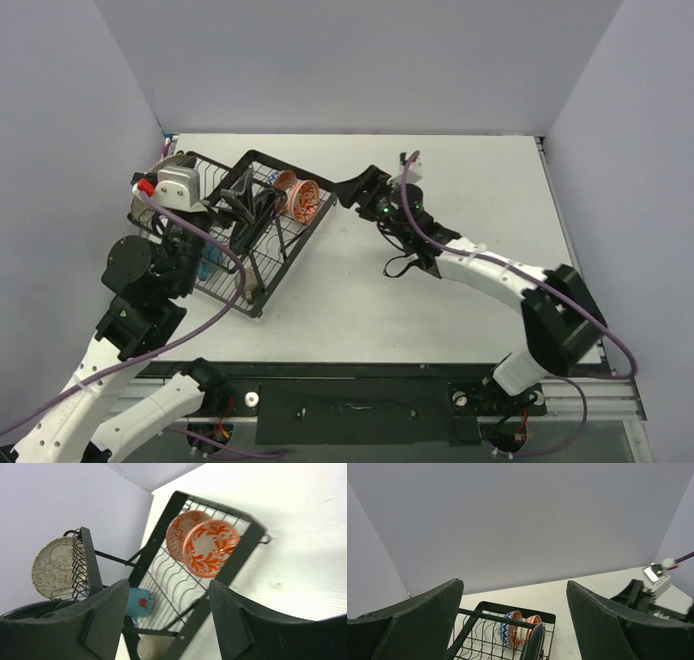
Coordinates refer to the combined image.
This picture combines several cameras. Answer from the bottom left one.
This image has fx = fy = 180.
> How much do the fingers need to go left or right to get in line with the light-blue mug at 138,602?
9 cm left, more or less.
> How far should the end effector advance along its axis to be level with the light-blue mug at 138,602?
That'd be 14 cm.
